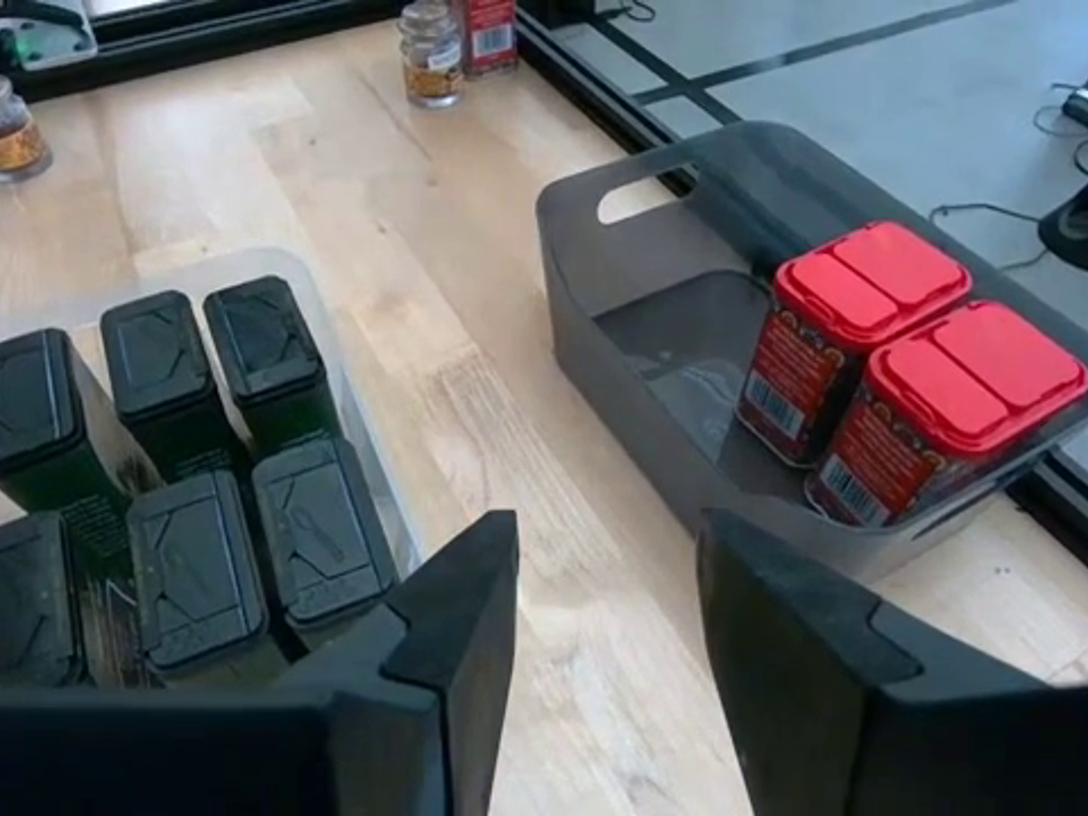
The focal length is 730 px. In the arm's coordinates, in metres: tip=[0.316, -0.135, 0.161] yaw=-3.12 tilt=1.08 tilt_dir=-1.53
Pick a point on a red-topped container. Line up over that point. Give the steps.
Red-topped container: at (978, 377)
Where the gripper would land: (589, 811)
Offset right in the image ≈ 0.133 m
Offset up in the image ≈ 0.110 m
Image right, in the arm's axes = (cos(yaw), sin(yaw)) = (cos(-3.12), sin(-3.12)) = (-1.000, -0.022)
Image up, in the arm's axes = (-sin(yaw), cos(yaw)) = (0.022, -1.000)
Move = offset right * image right + offset up * image up = 0.133 * (-1.000, -0.022) + 0.110 * (0.022, -1.000) = (-0.131, -0.113) m
Goal = tip + move = (0.316, -0.135) + (-0.131, -0.113) = (0.185, -0.248) m
Distance to move = sqrt((-0.131)^2 + (-0.113)^2) = 0.173 m
Lined up to begin with (within 0.02 m)? 0.173 >= 0.02, so no
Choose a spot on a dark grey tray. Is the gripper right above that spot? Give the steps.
Dark grey tray: at (656, 293)
Where the gripper would land: (589, 811)
Offset right in the image ≈ 0.047 m
Offset up in the image ≈ 0.246 m
Image right, in the arm's axes = (cos(yaw), sin(yaw)) = (cos(-3.12), sin(-3.12)) = (-1.000, -0.022)
Image up, in the arm's axes = (-sin(yaw), cos(yaw)) = (0.022, -1.000)
Move = offset right * image right + offset up * image up = 0.047 * (-1.000, -0.022) + 0.246 * (0.022, -1.000) = (-0.042, -0.247) m
Goal = tip + move = (0.316, -0.135) + (-0.042, -0.247) = (0.274, -0.382) m
Distance to move = sqrt((-0.042)^2 + (-0.247)^2) = 0.251 m
Lined up (within 0.02 m)? 0.251 >= 0.02, so no
